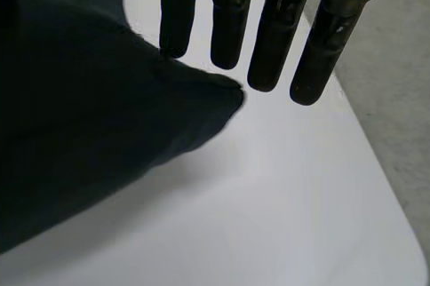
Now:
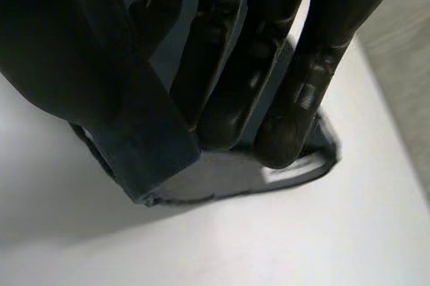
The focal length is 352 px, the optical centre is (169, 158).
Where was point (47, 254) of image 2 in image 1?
out of view
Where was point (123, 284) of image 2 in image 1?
out of view
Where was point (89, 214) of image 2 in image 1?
out of view
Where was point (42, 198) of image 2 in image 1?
out of view
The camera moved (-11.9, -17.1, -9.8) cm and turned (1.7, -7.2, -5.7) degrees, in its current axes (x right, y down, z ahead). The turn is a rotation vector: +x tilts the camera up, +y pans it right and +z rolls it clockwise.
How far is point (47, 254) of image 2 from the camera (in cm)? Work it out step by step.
Match in image 1: out of view, so can't triangulate
Estimated depth ≈ 20.7 cm
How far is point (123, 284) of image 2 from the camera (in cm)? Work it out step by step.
Match in image 1: out of view, so can't triangulate
Estimated depth ≈ 22.8 cm
